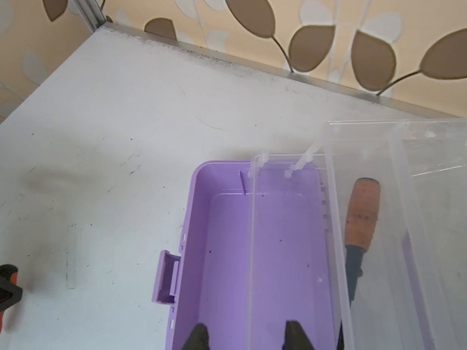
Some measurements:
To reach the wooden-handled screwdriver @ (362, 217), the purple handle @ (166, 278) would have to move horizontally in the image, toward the right.
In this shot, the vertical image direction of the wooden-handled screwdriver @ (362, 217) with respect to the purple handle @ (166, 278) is up.
